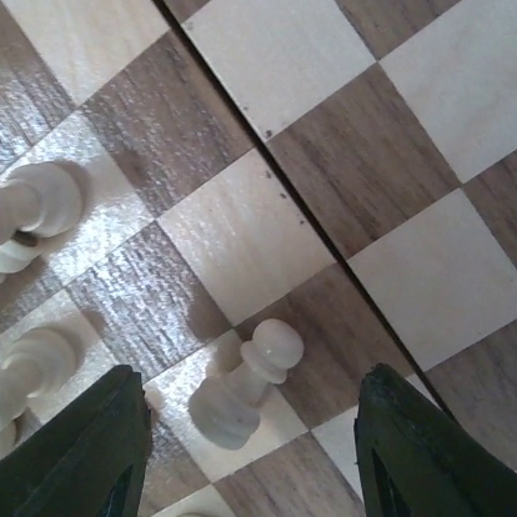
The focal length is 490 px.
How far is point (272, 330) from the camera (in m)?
0.104
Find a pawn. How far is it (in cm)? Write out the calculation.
Location: (224, 407)
Opposite edges: (205, 435), (292, 329)
Apparent size = sqrt((292 - 205)^2 + (435 - 329)^2) = 137 px
Real size: about 2.9 cm
Depth = focal length * real size / apparent size = 490 * 2.9 / 137 = 10.4 cm
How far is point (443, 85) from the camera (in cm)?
9.7
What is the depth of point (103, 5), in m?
0.105
